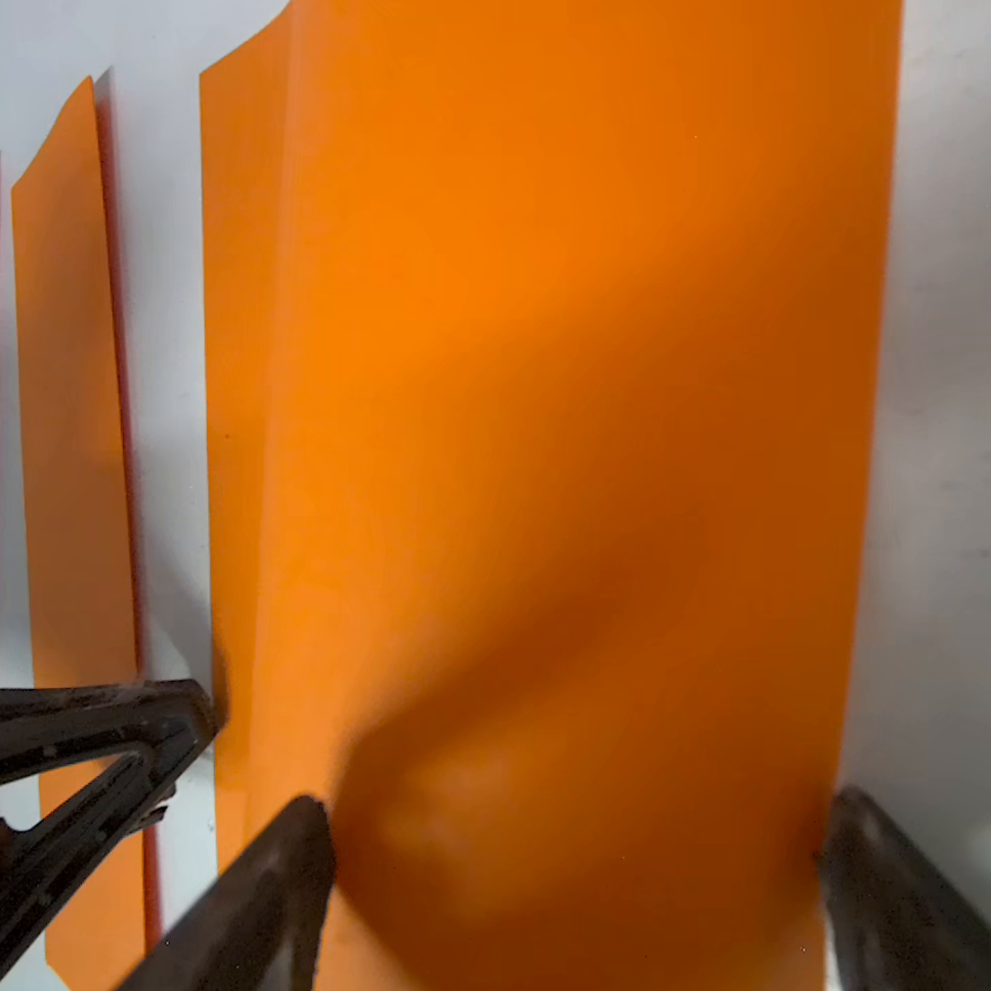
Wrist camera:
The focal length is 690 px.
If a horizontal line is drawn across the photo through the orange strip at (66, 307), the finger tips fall below it.
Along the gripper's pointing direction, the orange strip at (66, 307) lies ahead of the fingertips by 7.3 inches.
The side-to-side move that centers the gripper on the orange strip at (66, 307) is 7.5 inches left.
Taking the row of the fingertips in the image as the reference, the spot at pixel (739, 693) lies above it.
